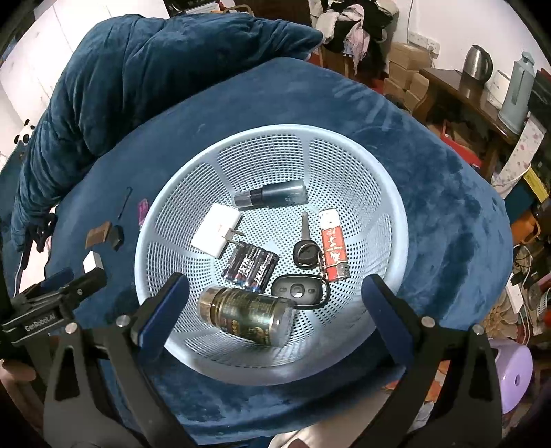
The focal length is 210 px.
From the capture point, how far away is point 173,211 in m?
0.242

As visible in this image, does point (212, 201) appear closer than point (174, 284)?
No

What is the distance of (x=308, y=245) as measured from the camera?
8.60 inches

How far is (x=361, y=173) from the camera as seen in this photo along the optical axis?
7.53 inches

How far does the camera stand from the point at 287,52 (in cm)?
61.3

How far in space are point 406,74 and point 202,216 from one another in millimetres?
1466

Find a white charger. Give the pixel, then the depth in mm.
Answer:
(215, 234), 252 mm

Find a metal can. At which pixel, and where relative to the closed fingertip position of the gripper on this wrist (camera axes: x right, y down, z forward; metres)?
(246, 315), offset (-0.022, 0.043, 0.033)

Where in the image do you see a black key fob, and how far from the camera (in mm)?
[298, 291], 197 mm

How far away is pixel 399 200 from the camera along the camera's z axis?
147 mm

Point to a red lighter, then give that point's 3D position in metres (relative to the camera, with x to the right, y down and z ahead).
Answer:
[332, 250], at (0.062, 0.031, 0.210)

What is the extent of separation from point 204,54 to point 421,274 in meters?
0.741

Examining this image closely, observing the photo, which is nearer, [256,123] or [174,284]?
[174,284]

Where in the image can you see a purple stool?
[513,376]

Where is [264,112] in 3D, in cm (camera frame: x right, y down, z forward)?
(-1.5, -22.7, 41.0)

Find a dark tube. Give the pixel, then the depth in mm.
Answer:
(272,195), 256 mm

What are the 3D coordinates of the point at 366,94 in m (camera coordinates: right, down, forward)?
(0.214, -0.284, 0.383)

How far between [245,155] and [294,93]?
282 millimetres

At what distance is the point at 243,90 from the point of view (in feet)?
1.661

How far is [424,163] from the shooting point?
0.247m

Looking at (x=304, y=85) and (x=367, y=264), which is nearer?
(x=367, y=264)

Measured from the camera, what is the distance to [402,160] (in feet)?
0.853

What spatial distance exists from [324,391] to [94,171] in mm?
855
